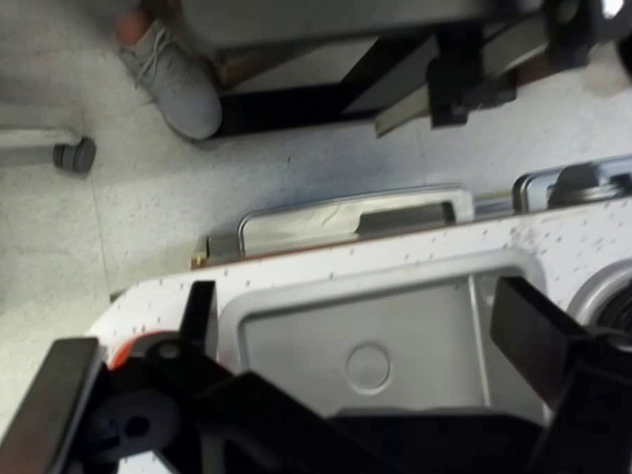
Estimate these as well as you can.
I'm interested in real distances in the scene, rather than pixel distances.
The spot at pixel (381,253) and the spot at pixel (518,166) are 711mm apart.
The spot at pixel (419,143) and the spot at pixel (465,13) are 733mm apart.
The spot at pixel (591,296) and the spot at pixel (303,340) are 222mm apart.
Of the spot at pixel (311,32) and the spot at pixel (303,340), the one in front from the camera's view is the spot at pixel (311,32).
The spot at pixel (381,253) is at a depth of 382mm.
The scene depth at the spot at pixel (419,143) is 960mm.
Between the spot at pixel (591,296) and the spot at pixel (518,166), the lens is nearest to the spot at pixel (591,296).
